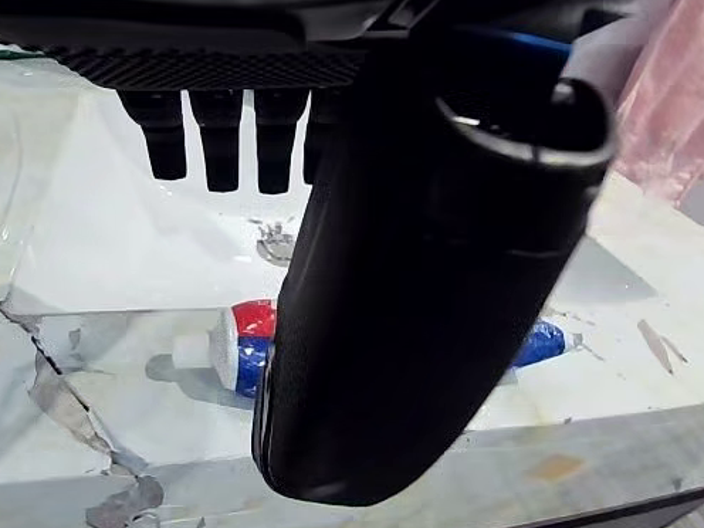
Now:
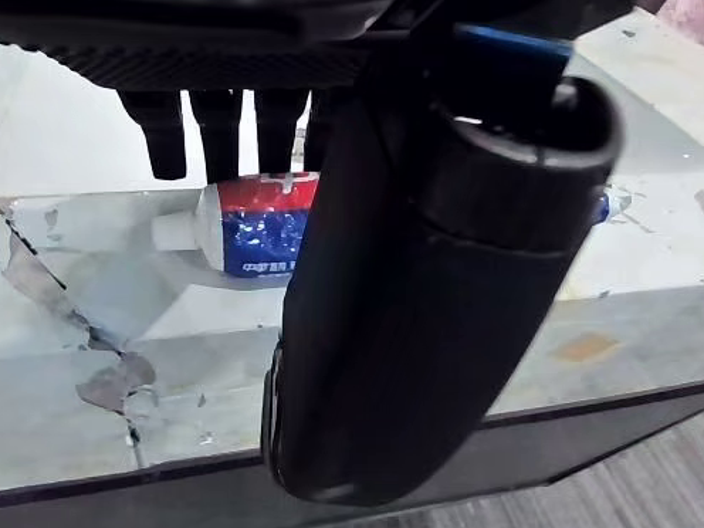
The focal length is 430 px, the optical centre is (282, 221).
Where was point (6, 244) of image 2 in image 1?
[32, 363]
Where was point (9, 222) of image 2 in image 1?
[35, 340]
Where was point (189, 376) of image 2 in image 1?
[194, 500]
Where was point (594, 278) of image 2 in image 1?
[557, 406]
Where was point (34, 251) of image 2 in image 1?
[59, 371]
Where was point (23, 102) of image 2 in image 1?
[48, 219]
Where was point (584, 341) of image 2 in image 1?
[554, 462]
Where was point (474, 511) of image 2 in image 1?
out of view
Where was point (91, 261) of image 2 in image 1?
[112, 382]
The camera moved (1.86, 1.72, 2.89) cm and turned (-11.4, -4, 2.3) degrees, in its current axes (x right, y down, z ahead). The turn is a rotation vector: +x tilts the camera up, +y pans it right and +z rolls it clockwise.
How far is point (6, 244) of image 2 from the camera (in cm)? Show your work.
Same point in image 1: (32, 363)
Lens distortion: small
Corrected for the turn = (32, 363) rotated by (11.4, 4, -2.3) degrees = (84, 278)
Shift in x = 84 − 6 = 78 px
Pixels from centre = 84 − 282 = -198 px
Depth = (focal length × move right − pixels from centre × move ahead) ÷ shift = (430 × 1.86 − (-198) × 2.89) ÷ 78 = (799.8 − (-572.22)) ÷ 78 = 1372.02 ÷ 78 = 17.6 cm
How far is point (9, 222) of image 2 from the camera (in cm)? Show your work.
Same point in image 1: (35, 340)
Lens distortion: small
Corrected for the turn = (35, 340) rotated by (11.4, 4, -2.3) degrees = (84, 257)
Shift in x = 84 − 9 = 75 px
Pixels from centre = 84 − 282 = -198 px
Depth = (focal length × move right − pixels from centre × move ahead) ÷ shift = (430 × 1.86 − (-198) × 2.89) ÷ 75 = (799.8 − (-572.22)) ÷ 75 = 1372.02 ÷ 75 = 18.3 cm
